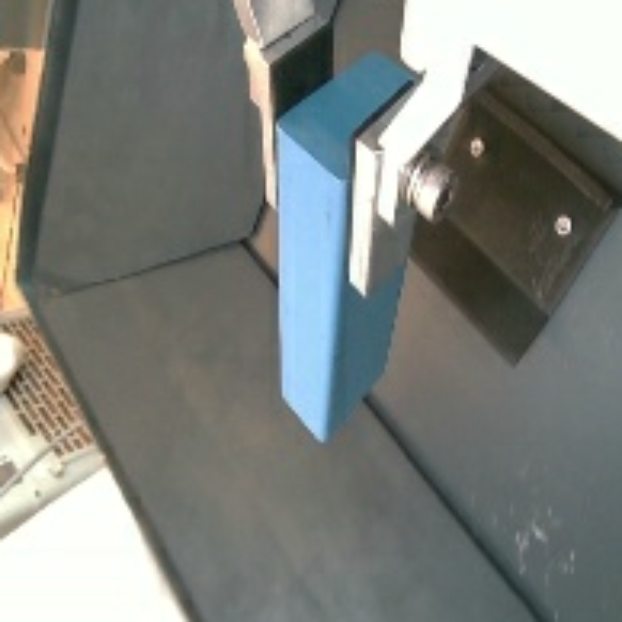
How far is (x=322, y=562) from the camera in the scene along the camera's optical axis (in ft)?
1.37

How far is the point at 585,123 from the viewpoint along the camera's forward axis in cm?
33.9

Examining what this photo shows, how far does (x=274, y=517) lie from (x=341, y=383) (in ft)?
0.93

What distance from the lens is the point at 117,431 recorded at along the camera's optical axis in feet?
1.57

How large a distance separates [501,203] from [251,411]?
0.840ft

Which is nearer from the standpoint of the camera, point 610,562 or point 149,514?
point 610,562

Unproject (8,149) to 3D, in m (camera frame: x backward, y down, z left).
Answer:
(-2.252, -0.550, 1.372)

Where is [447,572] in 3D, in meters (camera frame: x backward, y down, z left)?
(-0.403, 0.160, -0.111)

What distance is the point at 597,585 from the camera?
1.191ft

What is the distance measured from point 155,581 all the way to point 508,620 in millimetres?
308

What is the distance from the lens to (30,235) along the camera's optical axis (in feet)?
1.71

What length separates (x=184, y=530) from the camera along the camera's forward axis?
44.0 cm

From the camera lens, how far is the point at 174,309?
51.7 centimetres

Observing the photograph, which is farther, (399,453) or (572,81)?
(399,453)

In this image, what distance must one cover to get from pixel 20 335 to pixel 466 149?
101.9cm

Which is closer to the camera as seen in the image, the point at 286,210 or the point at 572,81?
the point at 572,81

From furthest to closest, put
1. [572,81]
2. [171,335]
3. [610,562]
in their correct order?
[171,335], [610,562], [572,81]

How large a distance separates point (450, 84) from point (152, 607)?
1.514ft

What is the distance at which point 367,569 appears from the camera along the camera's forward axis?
16.18 inches

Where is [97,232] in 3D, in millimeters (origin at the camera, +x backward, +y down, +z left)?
(-517, -61, 221)

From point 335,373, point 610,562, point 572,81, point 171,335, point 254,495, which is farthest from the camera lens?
point 171,335

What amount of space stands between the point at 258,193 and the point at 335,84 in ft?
1.24

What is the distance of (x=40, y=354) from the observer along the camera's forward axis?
1024 mm
